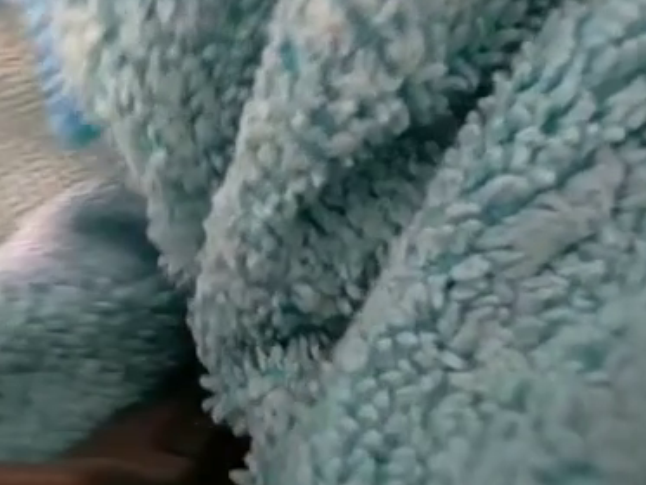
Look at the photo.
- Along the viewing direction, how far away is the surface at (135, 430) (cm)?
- 6.3 centimetres
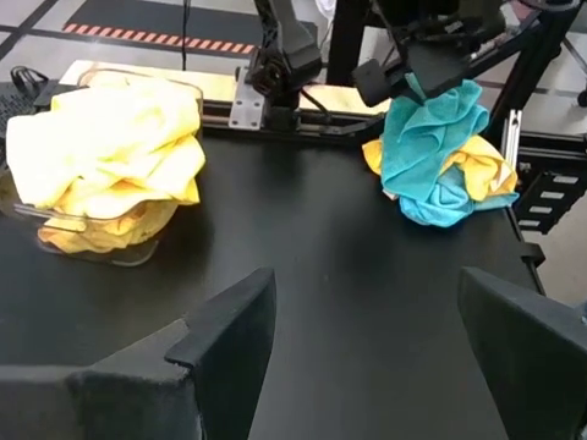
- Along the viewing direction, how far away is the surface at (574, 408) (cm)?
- 5.9 centimetres
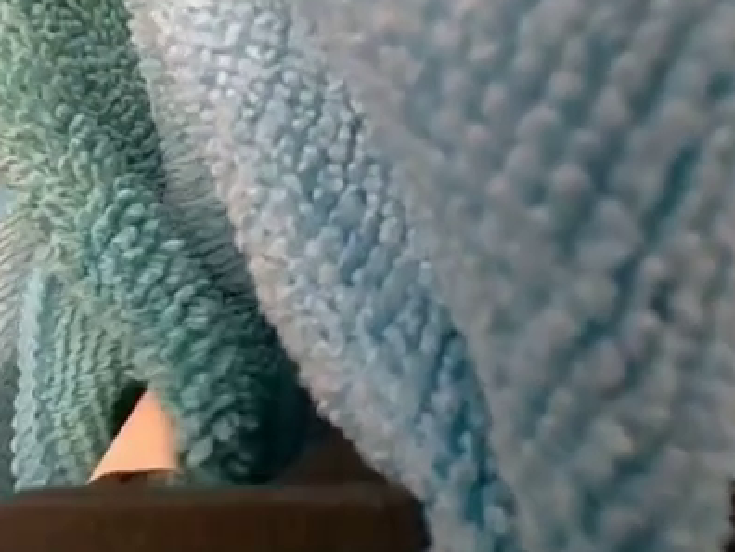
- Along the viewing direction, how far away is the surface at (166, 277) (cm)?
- 7.9 centimetres
